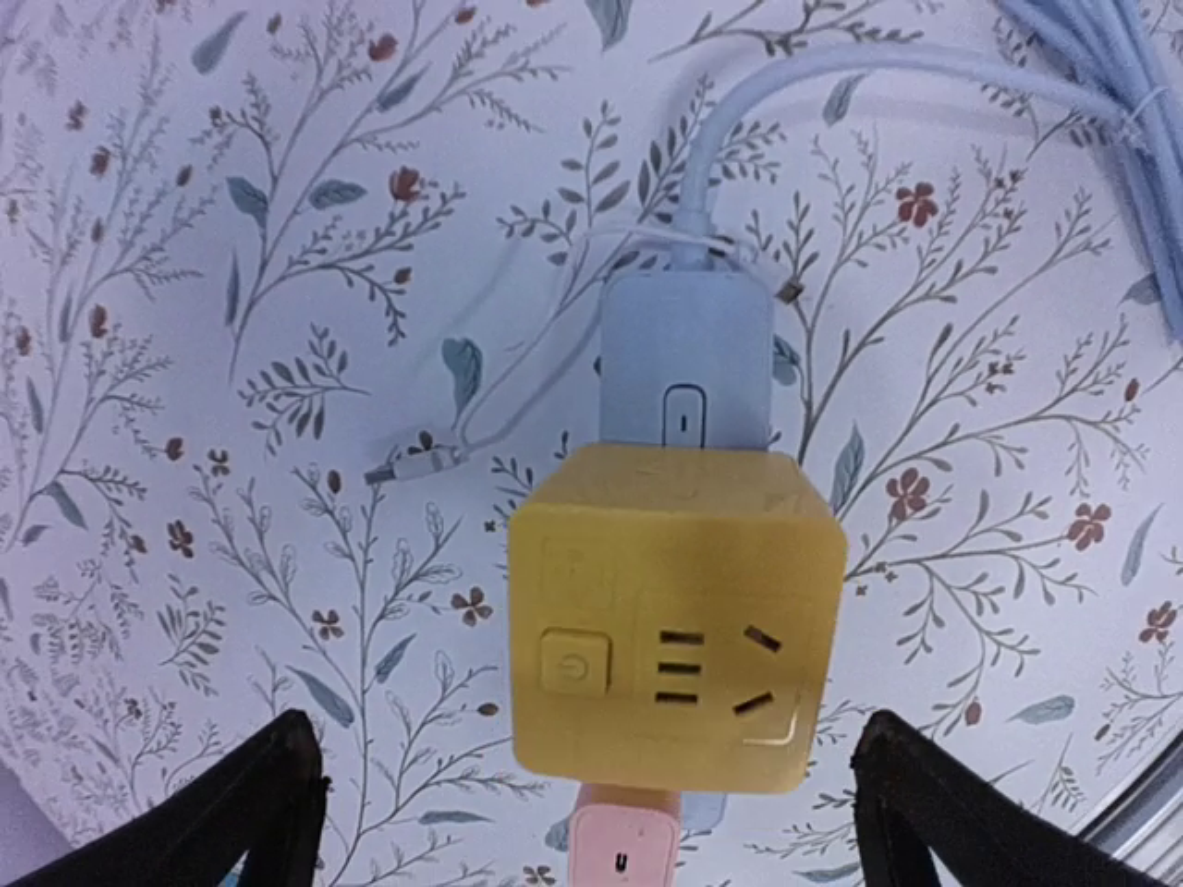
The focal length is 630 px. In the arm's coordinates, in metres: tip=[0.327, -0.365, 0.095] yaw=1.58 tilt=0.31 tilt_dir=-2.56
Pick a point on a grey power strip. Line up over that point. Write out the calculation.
Grey power strip: pixel (686, 370)
Where the gripper would land: (604, 702)
Error right in the image ≈ 0.013 m
Error up in the image ≈ 0.057 m
Image right, in the arm's axes = (cos(yaw), sin(yaw)) = (cos(1.58), sin(1.58)) = (-0.009, 1.000)
Image up, in the arm's axes = (-sin(yaw), cos(yaw)) = (-1.000, -0.009)
Move = error right × image right + error up × image up = 0.013 × (-0.009, 1.000) + 0.057 × (-1.000, -0.009) = (-0.057, 0.012) m
Target = tip + move = (0.327, -0.365) + (-0.057, 0.012) = (0.270, -0.353) m
Distance to move = √((-0.057)² + 0.012²) = 0.058 m
Lined up to begin with (within 0.02 m)? 0.058 ≥ 0.02, so no
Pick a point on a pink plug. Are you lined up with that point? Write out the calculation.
Pink plug: pixel (621, 841)
Where the gripper would land: (604, 702)
Error right in the image ≈ 0.004 m
Error up in the image ≈ -0.054 m
Image right, in the arm's axes = (cos(yaw), sin(yaw)) = (cos(1.58), sin(1.58)) = (-0.009, 1.000)
Image up, in the arm's axes = (-sin(yaw), cos(yaw)) = (-1.000, -0.009)
Move = error right × image right + error up × image up = 0.004 × (-0.009, 1.000) + (-0.054) × (-1.000, -0.009) = (0.054, 0.004) m
Target = tip + move = (0.327, -0.365) + (0.054, 0.004) = (0.381, -0.361) m
Distance to move = √(0.054² + 0.004²) = 0.054 m
Lined up (within 0.02 m)? 0.054 ≥ 0.02, so no
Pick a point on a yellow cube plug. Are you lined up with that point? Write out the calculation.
Yellow cube plug: pixel (675, 618)
Where the gripper would land: (604, 702)
Error right in the image ≈ 0.012 m
Error up in the image ≈ 0.019 m
Image right, in the arm's axes = (cos(yaw), sin(yaw)) = (cos(1.58), sin(1.58)) = (-0.009, 1.000)
Image up, in the arm's axes = (-sin(yaw), cos(yaw)) = (-1.000, -0.009)
Move = error right × image right + error up × image up = 0.012 × (-0.009, 1.000) + 0.019 × (-1.000, -0.009) = (-0.019, 0.012) m
Target = tip + move = (0.327, -0.365) + (-0.019, 0.012) = (0.308, -0.353) m
Distance to move = √((-0.019)² + 0.012²) = 0.022 m
Lined up (within 0.02 m)? 0.022 ≥ 0.02, so no
